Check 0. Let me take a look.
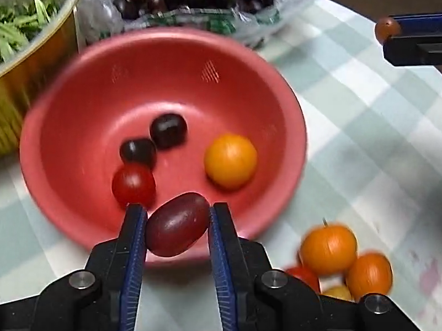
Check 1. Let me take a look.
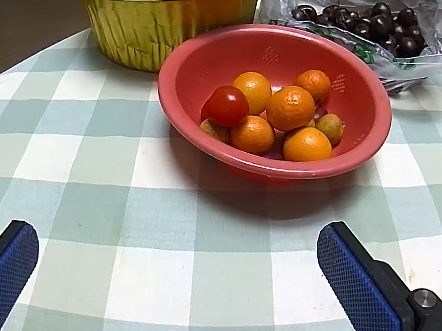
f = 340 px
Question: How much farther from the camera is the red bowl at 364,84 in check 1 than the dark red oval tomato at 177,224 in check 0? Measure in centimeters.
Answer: 15.7 cm

